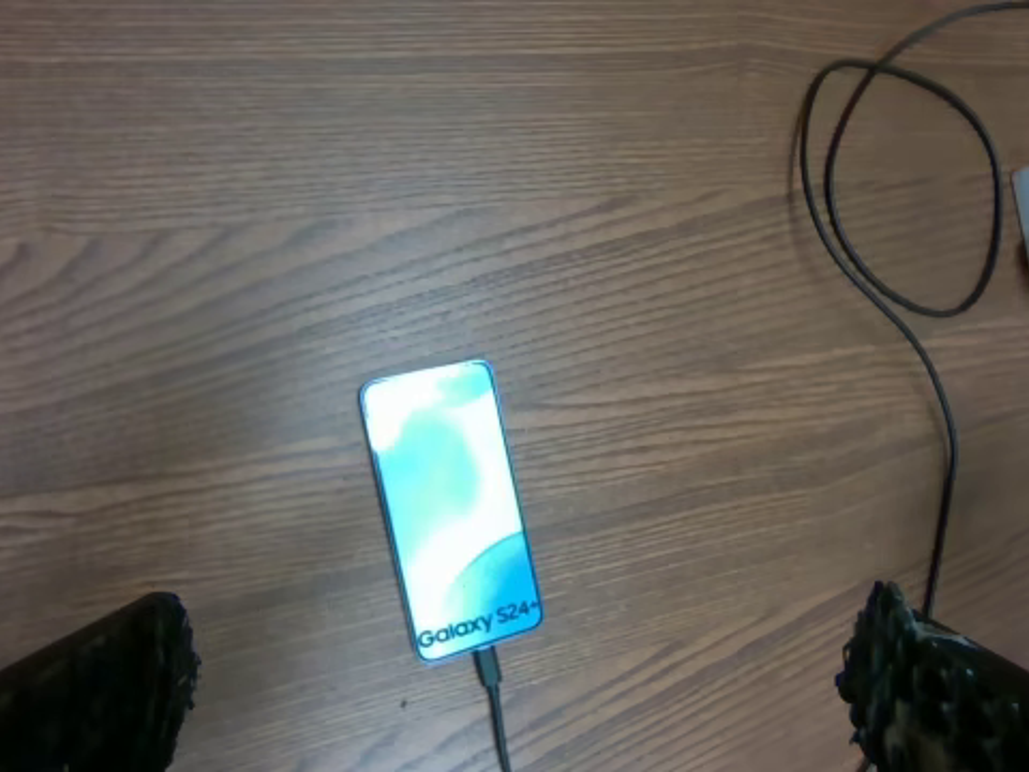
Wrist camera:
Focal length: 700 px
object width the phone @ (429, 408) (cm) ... 7.2
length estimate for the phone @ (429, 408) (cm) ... 15.7
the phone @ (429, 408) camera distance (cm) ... 38.9
